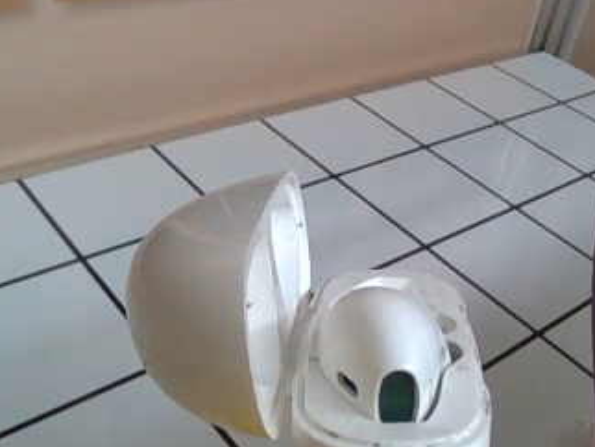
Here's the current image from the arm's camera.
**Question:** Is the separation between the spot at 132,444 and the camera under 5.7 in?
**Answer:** No

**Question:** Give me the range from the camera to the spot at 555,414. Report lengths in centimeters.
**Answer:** Approximately 38.7 cm

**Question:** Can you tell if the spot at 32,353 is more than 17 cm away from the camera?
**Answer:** Yes

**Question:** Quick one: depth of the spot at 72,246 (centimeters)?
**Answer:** Approximately 46.4 cm

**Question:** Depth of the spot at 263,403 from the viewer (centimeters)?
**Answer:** Approximately 8.5 cm

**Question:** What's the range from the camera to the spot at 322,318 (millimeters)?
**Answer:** Approximately 79 mm

